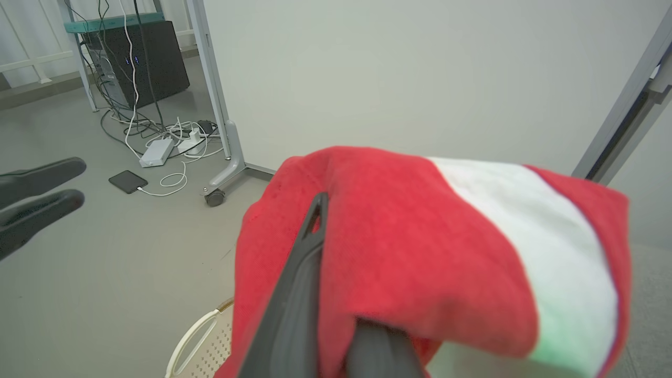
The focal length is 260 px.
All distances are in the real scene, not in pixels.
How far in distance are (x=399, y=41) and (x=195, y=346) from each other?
703 mm

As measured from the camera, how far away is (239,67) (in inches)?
29.08

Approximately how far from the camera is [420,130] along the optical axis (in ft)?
2.05

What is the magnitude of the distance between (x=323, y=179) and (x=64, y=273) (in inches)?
38.28

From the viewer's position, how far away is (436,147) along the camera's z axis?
2.072 feet

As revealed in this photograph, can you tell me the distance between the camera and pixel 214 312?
433mm

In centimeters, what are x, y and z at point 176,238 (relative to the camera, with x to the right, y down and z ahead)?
(-47.7, 15.7, 77.3)

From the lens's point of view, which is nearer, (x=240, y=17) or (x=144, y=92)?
(x=240, y=17)

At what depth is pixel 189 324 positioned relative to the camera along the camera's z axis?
0.57 meters

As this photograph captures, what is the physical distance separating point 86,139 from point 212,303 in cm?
134.2

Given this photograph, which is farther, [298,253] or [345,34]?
[345,34]

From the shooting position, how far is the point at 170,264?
69.7 cm

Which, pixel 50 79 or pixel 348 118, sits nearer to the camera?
pixel 348 118

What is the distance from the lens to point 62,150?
122.4cm

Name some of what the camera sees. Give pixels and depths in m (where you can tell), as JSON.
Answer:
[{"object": "black computer box", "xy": [142, 58], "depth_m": 1.560}, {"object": "clothing", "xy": [420, 237]}]

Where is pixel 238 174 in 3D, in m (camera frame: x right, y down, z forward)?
(-0.385, -0.053, 1.042)

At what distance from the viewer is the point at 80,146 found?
1255mm

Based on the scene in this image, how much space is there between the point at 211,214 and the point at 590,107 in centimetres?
101.0
